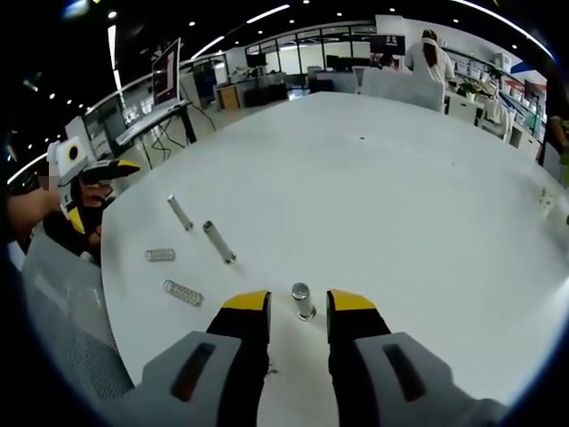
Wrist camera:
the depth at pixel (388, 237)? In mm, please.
194 mm

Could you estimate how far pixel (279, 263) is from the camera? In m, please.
0.191 m

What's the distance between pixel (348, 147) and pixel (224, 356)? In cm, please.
39.0 cm

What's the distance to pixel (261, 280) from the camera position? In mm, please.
179 mm

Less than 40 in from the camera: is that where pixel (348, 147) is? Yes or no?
yes

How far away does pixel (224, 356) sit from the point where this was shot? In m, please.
0.049 m

